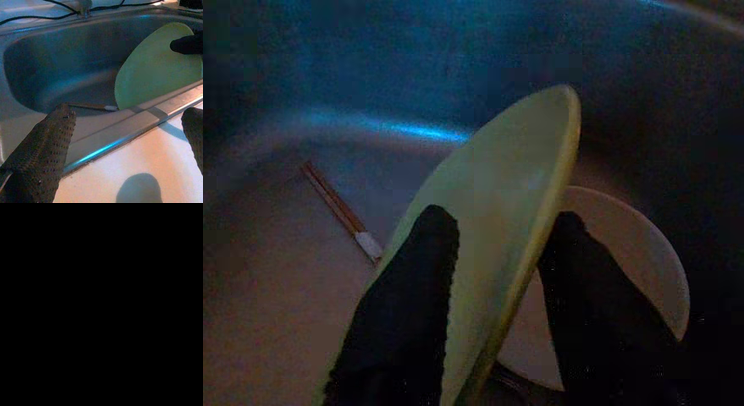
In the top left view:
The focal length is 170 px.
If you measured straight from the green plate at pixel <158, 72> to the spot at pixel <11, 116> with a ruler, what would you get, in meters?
0.261 m

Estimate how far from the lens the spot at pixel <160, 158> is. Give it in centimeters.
13.3 cm

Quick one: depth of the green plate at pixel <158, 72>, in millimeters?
326 mm

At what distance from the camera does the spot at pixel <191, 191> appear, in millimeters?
114 mm

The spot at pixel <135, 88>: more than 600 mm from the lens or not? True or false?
false

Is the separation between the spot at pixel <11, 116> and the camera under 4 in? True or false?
false

